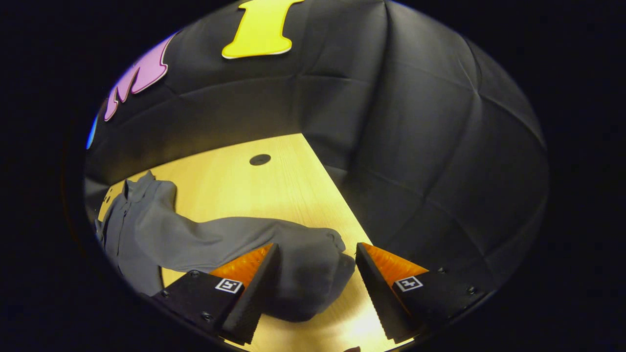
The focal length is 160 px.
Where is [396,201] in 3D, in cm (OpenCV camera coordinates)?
(22.6, 6.6, 38.5)

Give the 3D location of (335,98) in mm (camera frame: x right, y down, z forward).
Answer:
(63, -269, 394)

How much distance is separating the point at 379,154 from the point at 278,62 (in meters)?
0.378

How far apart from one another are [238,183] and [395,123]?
39.1 cm

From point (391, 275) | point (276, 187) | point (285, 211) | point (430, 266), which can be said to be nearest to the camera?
point (391, 275)

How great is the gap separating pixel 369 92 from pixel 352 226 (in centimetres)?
40.9

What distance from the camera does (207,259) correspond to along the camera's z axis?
0.450 feet

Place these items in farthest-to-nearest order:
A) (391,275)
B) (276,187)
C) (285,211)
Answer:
(276,187)
(285,211)
(391,275)

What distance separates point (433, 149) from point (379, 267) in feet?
1.093

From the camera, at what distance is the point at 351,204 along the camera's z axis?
509mm

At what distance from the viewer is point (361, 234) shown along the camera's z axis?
0.630 ft

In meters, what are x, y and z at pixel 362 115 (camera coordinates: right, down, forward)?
(0.142, -0.215, 0.411)

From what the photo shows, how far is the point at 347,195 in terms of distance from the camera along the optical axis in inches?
20.60

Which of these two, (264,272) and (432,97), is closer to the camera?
(264,272)

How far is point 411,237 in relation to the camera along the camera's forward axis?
378 mm

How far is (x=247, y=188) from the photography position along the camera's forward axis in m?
0.273

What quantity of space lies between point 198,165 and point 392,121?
53.4cm

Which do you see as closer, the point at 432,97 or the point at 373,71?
the point at 432,97

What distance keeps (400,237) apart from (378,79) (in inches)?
21.12

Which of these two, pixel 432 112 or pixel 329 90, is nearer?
pixel 432 112

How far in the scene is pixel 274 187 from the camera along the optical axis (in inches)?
10.76

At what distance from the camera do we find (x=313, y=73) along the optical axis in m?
0.325

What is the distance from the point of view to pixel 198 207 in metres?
0.229
